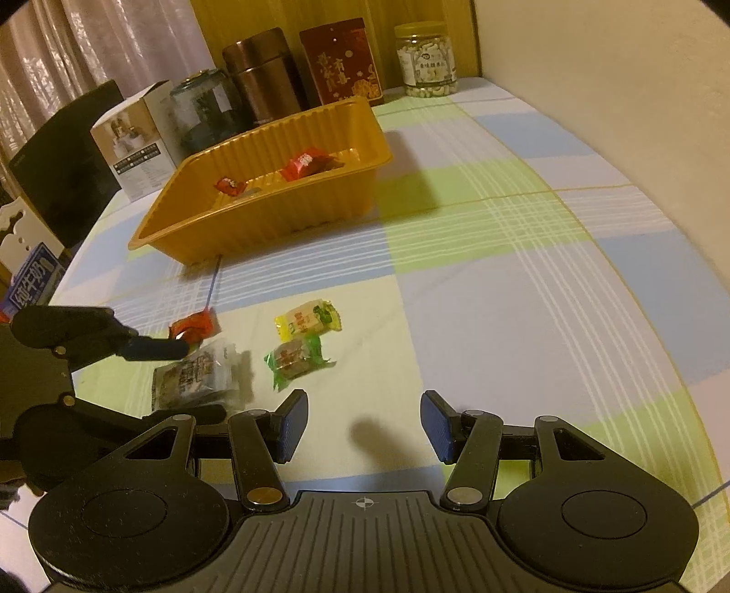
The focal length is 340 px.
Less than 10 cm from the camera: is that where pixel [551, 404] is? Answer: no
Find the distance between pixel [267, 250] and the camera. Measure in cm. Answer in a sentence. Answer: It's about 31.7 cm away.
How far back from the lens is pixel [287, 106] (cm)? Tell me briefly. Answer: 48.7 cm from the camera.
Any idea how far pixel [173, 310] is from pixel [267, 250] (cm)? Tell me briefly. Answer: About 11.3 cm, straight-line.
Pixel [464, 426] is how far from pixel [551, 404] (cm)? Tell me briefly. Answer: Around 11.2 cm.
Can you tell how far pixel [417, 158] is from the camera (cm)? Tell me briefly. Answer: 36.6 cm.
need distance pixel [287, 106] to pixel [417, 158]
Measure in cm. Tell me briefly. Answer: Roughly 28.4 cm in a straight line.
